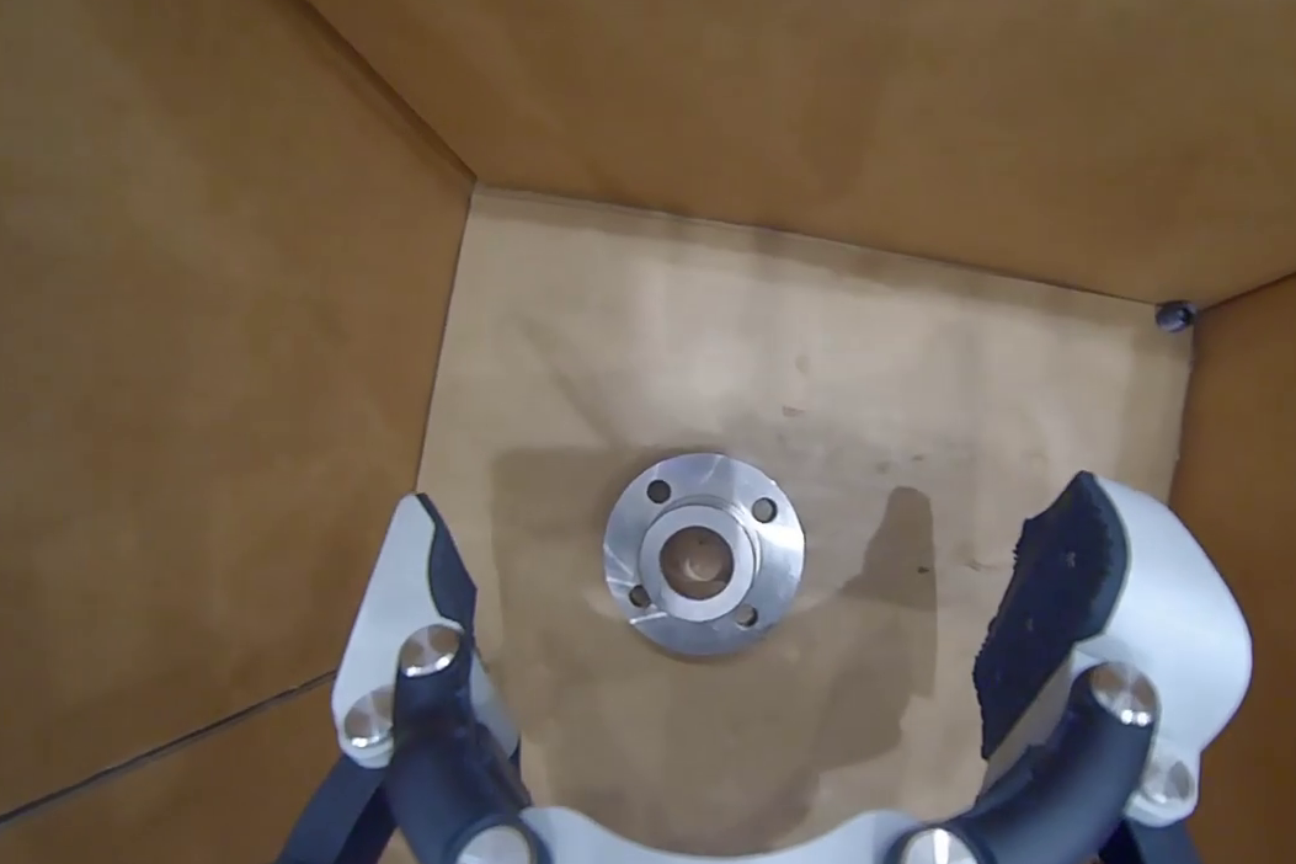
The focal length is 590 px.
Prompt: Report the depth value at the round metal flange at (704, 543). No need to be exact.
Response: ~16 centimetres

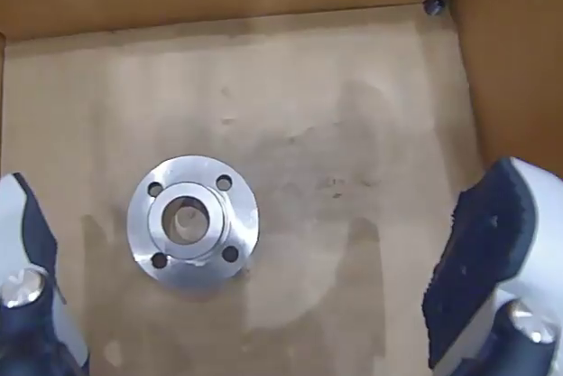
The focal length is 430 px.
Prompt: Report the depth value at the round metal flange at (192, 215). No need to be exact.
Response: ~19 centimetres

